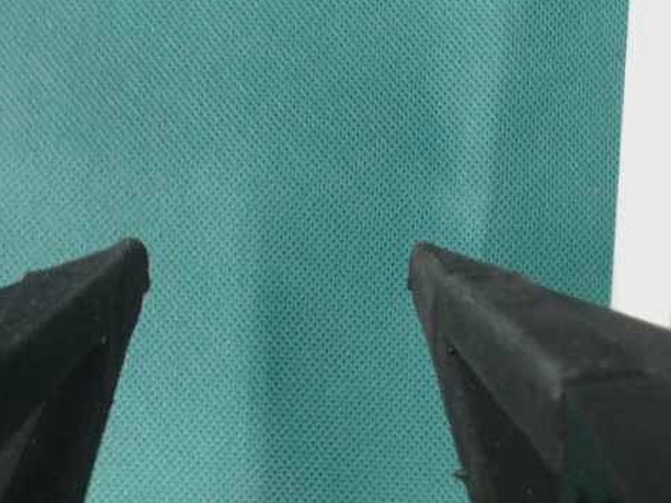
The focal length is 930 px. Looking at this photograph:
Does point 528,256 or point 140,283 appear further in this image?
point 528,256

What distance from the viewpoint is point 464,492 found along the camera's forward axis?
20.7 cm

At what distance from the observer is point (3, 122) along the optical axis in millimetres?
203

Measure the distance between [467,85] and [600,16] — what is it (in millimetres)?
36

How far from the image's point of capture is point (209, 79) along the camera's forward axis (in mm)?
208

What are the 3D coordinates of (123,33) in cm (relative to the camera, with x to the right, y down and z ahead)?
(-4.8, -4.9, 20.7)

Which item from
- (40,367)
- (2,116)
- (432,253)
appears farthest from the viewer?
(2,116)

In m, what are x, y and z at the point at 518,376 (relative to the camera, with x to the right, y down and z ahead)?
(0.021, 0.014, 0.106)

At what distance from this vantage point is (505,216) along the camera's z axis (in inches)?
8.37

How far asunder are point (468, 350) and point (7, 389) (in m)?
0.06

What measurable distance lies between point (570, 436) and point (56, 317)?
0.06 m

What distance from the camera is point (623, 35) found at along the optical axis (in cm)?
21.9

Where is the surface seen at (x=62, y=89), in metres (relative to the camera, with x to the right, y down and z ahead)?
(-0.061, -0.036, 0.205)

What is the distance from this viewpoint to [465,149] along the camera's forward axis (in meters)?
0.21

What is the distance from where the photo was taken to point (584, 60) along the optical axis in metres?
0.22

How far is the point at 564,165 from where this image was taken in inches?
8.46

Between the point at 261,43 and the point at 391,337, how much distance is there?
73 millimetres

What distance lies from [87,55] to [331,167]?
60 millimetres

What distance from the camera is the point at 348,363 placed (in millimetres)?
207

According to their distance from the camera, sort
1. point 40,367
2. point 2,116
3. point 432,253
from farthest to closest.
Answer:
point 2,116 → point 432,253 → point 40,367

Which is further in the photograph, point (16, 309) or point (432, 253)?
point (432, 253)

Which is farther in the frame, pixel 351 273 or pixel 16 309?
pixel 351 273

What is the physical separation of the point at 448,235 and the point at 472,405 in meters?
0.09
